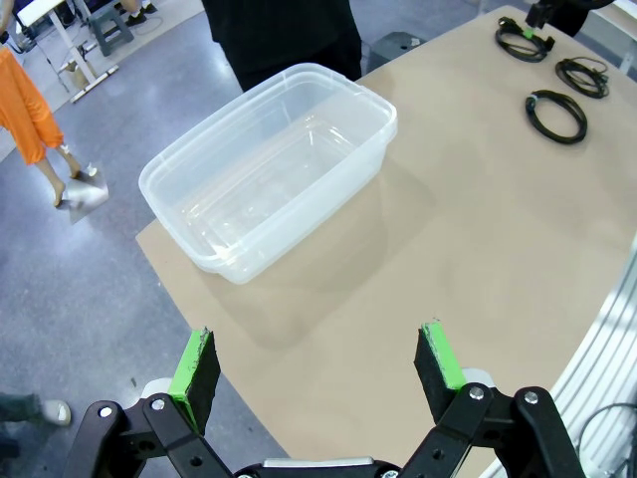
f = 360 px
In this photo, does the bin located at (270,163) lie less than 1 ft from the point the shot was taken from? Answer yes or no. no
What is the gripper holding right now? Nothing; its jaws are open and empty.
How far is pixel (252,416) to the bin located at (270,163)? 3.2 ft
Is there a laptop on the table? No, there isn't.
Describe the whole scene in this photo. An empty clear plastic container sits near the edge of a tan tabletop, with several coiled black cables toward the far end. An open black gripper with green-tipped jaws is in the foreground. Around the table is a smooth grey-blue floor, with a person in dark clothing standing at the table and a mannequin-like figure in orange off to the left.
What's the distance from my viewpoint to pixel (121,46)? 8.8 ft
